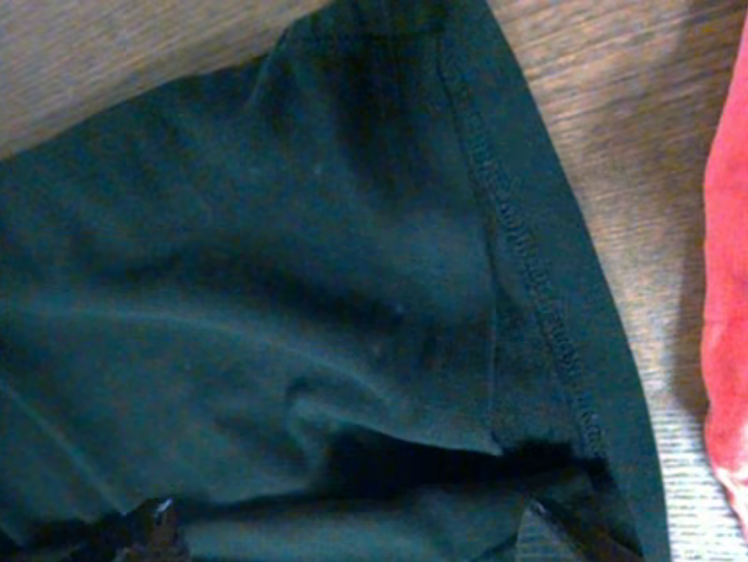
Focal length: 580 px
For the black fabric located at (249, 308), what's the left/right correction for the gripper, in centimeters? Roughly 3.4 cm left for the black fabric located at (249, 308).
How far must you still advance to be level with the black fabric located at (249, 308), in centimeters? Close to 10.9 cm.
